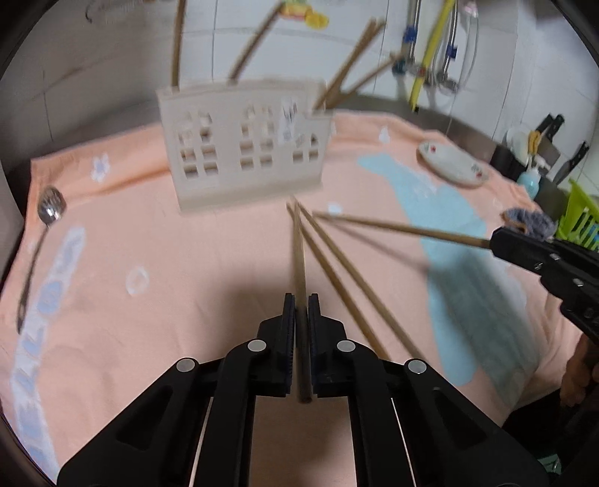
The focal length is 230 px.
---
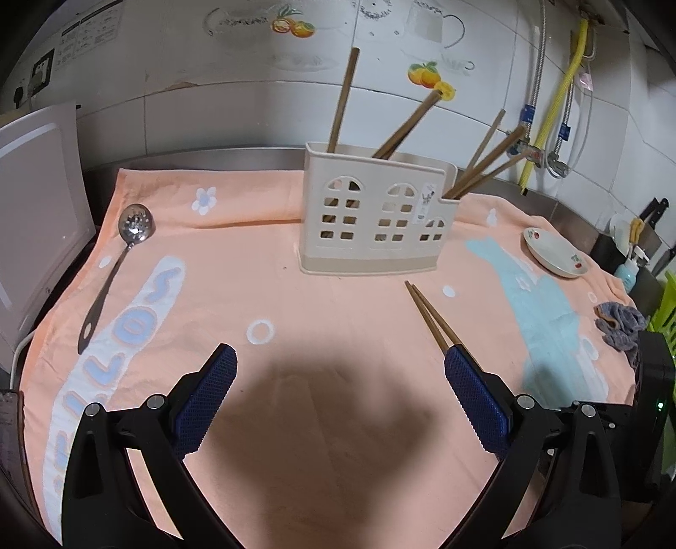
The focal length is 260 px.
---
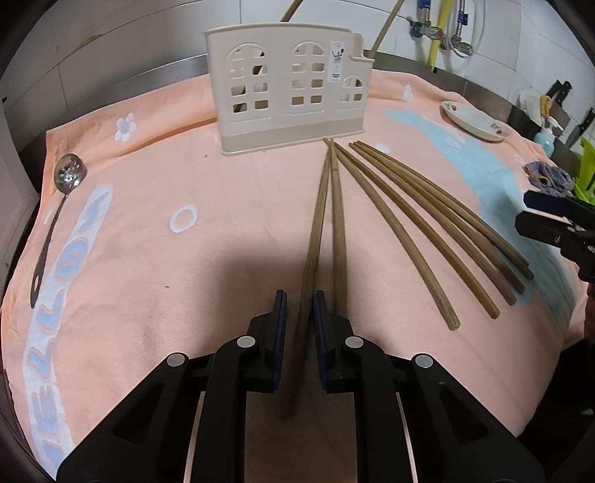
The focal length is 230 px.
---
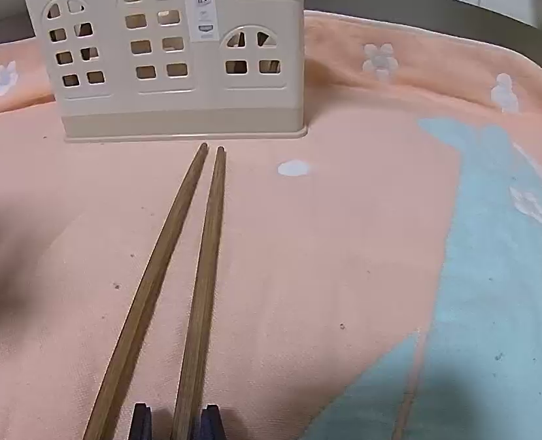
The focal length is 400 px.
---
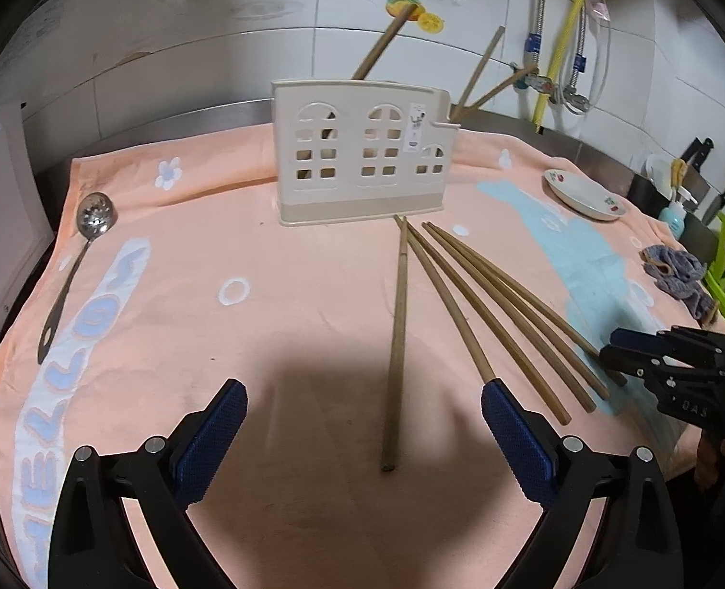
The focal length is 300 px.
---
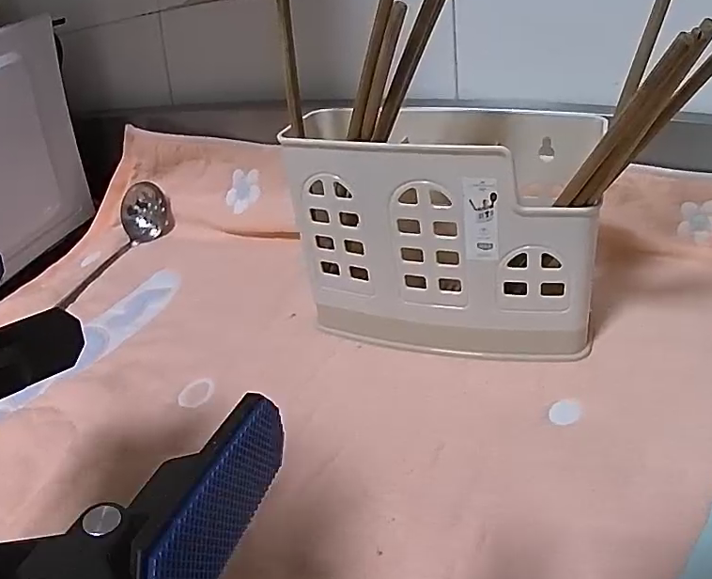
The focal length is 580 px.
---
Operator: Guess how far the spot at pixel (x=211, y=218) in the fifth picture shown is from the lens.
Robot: 29.2 centimetres.
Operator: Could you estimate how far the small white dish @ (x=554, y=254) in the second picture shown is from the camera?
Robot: 46.5 centimetres.
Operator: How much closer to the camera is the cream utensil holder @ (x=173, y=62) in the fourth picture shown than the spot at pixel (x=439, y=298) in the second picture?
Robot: 4.8 centimetres.
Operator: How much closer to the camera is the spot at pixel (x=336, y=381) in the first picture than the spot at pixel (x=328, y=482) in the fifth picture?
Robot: 5.4 centimetres.
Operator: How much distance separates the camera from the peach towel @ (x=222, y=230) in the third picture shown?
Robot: 16.2 centimetres.
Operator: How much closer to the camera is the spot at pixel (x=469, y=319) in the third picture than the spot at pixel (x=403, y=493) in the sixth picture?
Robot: 17.2 centimetres.
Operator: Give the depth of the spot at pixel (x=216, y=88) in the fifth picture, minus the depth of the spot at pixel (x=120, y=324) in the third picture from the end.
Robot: 14.7 centimetres.
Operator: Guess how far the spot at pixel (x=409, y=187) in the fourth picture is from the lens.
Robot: 24.4 centimetres.
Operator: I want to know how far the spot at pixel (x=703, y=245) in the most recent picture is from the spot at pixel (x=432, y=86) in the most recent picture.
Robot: 26.8 centimetres.
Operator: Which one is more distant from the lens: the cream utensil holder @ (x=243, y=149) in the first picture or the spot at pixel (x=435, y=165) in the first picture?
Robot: The spot at pixel (x=435, y=165) in the first picture.
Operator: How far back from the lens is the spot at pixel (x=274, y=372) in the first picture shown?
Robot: 7.1 centimetres.
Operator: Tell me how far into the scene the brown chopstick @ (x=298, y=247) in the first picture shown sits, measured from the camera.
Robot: 22.3 centimetres.
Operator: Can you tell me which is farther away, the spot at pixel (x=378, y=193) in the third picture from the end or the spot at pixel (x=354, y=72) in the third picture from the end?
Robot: The spot at pixel (x=354, y=72) in the third picture from the end.
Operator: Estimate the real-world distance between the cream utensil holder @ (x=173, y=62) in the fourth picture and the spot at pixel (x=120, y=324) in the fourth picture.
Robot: 18.6 centimetres.
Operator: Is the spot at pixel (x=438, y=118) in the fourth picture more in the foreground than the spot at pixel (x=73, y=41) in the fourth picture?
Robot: No.
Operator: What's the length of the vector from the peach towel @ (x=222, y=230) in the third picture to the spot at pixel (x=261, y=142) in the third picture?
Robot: 12.7 centimetres.
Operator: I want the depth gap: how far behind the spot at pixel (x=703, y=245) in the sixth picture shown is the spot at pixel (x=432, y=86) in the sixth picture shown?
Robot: 6.9 centimetres.
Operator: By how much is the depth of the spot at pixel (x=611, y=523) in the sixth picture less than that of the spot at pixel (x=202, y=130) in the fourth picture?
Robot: 4.1 centimetres.
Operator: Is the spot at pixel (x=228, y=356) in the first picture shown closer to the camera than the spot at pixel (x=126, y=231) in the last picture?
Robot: Yes.
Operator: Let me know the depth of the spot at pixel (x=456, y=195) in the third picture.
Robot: 20.2 centimetres.
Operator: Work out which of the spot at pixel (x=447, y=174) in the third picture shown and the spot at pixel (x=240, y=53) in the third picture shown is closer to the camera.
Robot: The spot at pixel (x=240, y=53) in the third picture shown.
